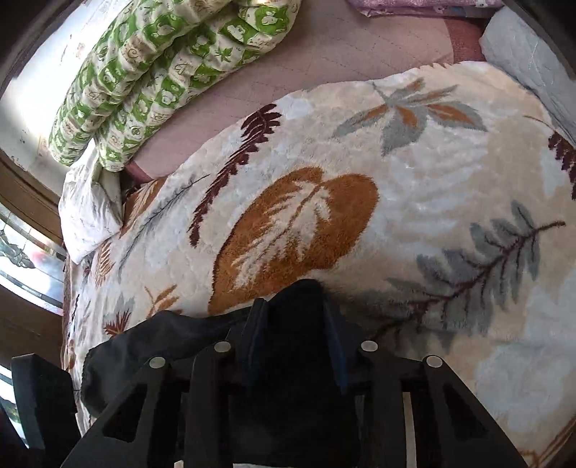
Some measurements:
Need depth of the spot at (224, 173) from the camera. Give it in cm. Approximately 26.4 centimetres.
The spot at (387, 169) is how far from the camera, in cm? Approximately 15.7 centimetres.
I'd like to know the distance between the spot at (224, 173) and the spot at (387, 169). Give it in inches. Approximately 7.8 inches.
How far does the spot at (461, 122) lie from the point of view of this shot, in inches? Approximately 5.5 inches.
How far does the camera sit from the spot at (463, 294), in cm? Approximately 9.7 centimetres.
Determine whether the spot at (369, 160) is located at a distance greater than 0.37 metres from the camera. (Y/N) N.
